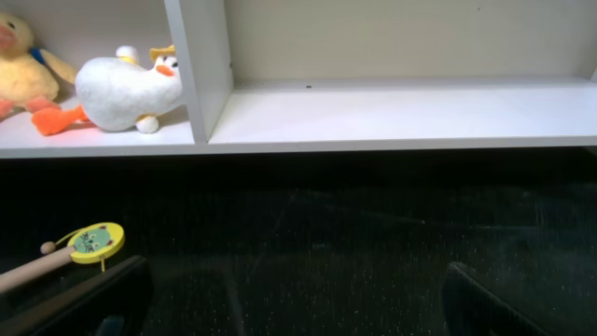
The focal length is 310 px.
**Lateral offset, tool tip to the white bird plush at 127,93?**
Left by 17.8 cm.

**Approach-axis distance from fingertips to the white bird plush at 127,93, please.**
23.5 cm.

